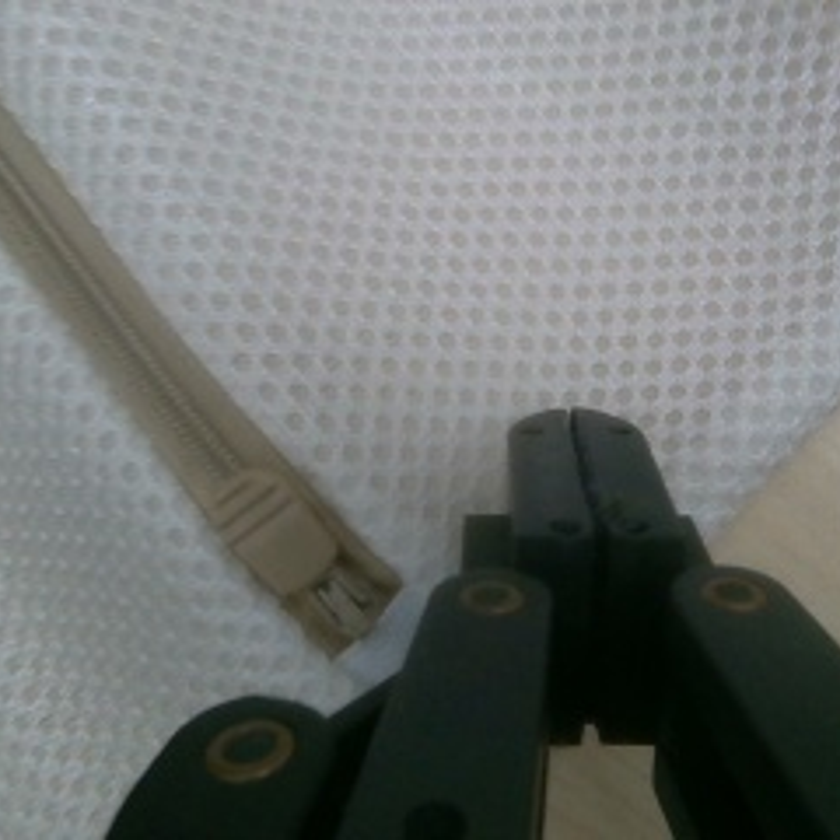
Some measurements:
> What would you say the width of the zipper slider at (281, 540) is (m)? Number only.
0.010
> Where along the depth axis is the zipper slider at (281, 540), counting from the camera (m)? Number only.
0.098
